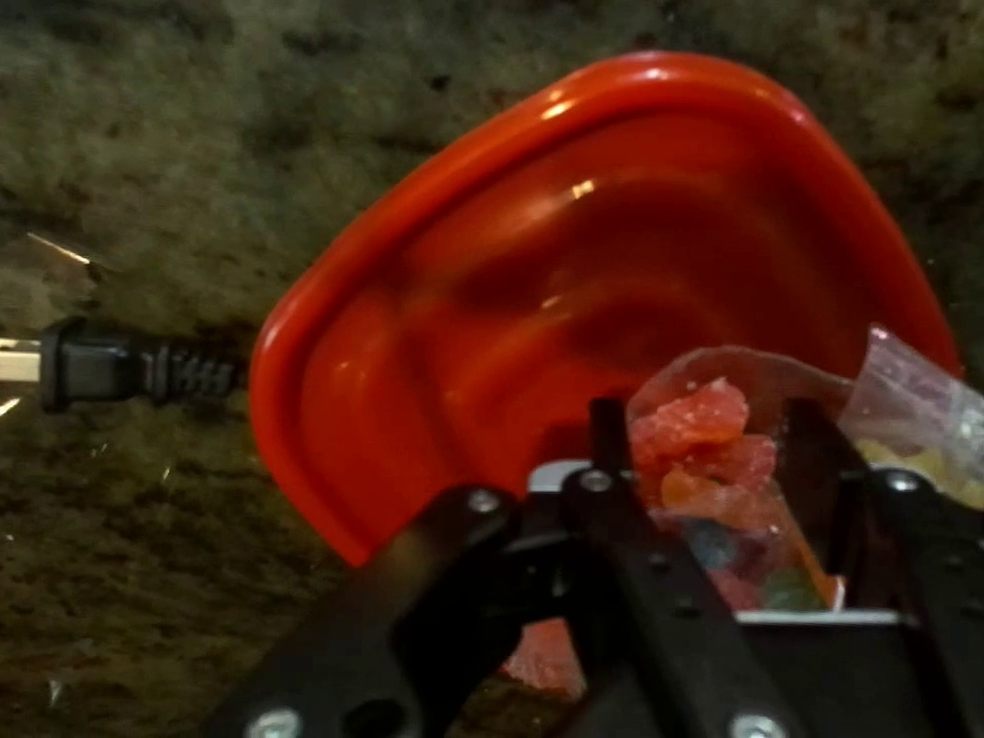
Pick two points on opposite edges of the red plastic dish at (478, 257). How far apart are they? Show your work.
Physical size ≈ 14.2 cm
Edge pixels: (251, 384), (872, 190)
Apparent size = √((872 − 251)² + (384 − 190)²) = 651 px
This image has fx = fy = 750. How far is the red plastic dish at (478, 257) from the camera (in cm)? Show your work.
Depth = focal length × physical size ÷ apparent size = 750 × 14.2 ÷ 651 = 16.4 cm
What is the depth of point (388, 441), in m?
0.19
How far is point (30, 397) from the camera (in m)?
0.19
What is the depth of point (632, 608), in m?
0.09
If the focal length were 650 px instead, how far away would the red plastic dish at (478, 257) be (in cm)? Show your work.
Depth = focal length × physical size ÷ apparent size = 650 × 14.2 ÷ 651 = 14.2 cm
